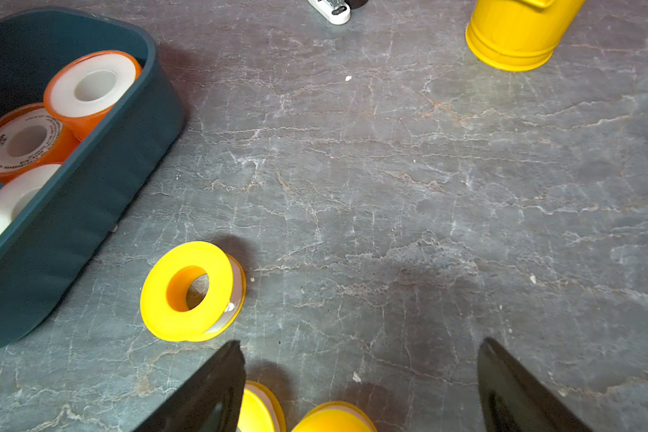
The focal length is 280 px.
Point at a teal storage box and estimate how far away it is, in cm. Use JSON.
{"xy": [133, 144], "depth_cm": 20.5}
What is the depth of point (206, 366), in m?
0.08
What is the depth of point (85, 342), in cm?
18.8
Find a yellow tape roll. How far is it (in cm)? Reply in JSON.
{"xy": [176, 323], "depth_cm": 16.9}
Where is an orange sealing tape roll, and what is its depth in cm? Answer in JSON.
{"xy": [83, 90], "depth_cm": 21.8}
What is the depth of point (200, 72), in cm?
29.3
